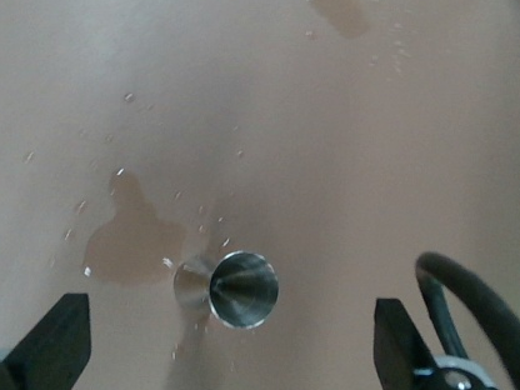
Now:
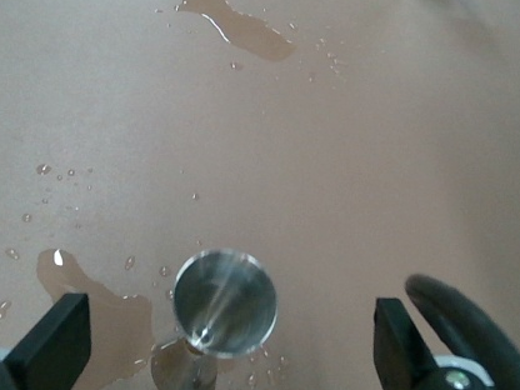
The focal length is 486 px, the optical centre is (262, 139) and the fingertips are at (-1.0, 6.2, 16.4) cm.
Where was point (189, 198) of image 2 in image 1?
[235, 152]
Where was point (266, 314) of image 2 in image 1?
[268, 304]
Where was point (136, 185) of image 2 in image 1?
[197, 129]
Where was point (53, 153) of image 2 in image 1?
[139, 84]
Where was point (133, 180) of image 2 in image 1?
[195, 124]
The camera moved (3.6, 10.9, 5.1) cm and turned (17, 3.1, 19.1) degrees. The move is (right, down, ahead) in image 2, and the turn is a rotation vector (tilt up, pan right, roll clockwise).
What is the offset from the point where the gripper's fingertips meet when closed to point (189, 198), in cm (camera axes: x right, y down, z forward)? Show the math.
In image 1: (235, 152)
Lens distortion: small
With the camera's turn undone = (235, 152) rotated by (-17, -3.1, -19.1) degrees = (238, 313)
Disparity in y = 313 - 198 = 115 px
Pixels from centre = 313 - 139 = 174 px
Depth = (focal length × move down - pixels from centre × move ahead) / disparity = (486 × 10.9 - 174 × 5.1) / 115 = (5297.4 - 887.4) / 115 = 4410 / 115 = 38.3 cm
Right of the camera = (x - centre x) × depth / focal length = (189 - 262) × 38.3 / 486 = -5.8 cm
Down from the camera = (y - centre y) × depth / focal length = (198 - 139) × 38.3 / 486 = 4.6 cm
From the fingertips = (right, down, depth) - fingertips = (-5.8, 4.6, 38.3) - (-1.0, 6.2, 16.4) = (-4.8, -1.6, 21.9) cm
Is that point where the fingertips would close? no
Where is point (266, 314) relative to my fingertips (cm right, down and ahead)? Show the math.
In image 1: (268, 304)
Lens distortion: small
With the camera's turn undone = (268, 304) rotated by (-17, -3.1, -19.1) degrees = (330, 476)
Disparity in y = 476 - 314 = 162 px
Pixels from centre = 476 - 139 = 337 px
Depth = (focal length × move down - pixels from centre × move ahead) / disparity = (486 × 10.9 - 337 × 5.1) / 162 = (5297.4 - 1718.7) / 162 = 3578.7 / 162 = 22.1 cm
Right of the camera = (x - centre x) × depth / focal length = (266 - 262) × 22.1 / 486 = 0.2 cm
Down from the camera = (y - centre y) × depth / focal length = (314 - 139) × 22.1 / 486 = 8.0 cm
From the fingertips = (right, down, depth) - fingertips = (0.2, 8.0, 22.1) - (-1.0, 6.2, 16.4) = (1.2, 1.8, 5.7) cm
Is that point where the fingertips would close? no
